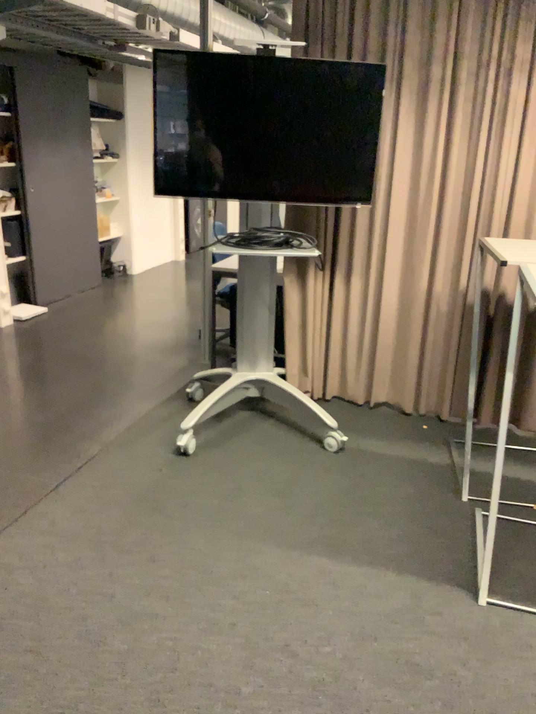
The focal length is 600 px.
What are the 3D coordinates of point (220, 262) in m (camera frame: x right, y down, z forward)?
(-0.25, -0.47, 3.25)

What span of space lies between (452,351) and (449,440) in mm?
505

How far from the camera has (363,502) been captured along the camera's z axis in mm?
2664

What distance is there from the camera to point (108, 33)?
3922 millimetres

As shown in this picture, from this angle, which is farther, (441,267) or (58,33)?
(58,33)

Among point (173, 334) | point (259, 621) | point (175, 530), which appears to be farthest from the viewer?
point (173, 334)

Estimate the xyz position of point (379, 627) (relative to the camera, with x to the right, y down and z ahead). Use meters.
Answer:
(0.37, 0.92, 1.97)

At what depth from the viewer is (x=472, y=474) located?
2.82 meters

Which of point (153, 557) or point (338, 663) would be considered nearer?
point (338, 663)

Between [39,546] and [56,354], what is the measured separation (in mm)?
2276

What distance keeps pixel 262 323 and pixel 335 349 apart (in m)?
0.51

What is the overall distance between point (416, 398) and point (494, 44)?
6.14 feet

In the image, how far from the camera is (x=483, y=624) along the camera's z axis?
6.56ft

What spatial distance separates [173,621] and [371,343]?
2023 mm

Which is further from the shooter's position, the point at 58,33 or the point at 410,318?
the point at 58,33

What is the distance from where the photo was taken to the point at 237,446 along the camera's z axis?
311 centimetres

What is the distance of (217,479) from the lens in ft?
9.18

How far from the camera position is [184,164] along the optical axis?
2.92 m

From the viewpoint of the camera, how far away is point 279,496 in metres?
2.69

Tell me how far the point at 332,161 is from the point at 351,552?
1819mm

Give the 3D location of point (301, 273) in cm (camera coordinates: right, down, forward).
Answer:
(20, -44, 344)

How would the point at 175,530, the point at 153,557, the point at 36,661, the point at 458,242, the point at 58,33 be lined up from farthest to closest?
the point at 58,33, the point at 458,242, the point at 175,530, the point at 153,557, the point at 36,661

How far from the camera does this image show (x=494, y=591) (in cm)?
214
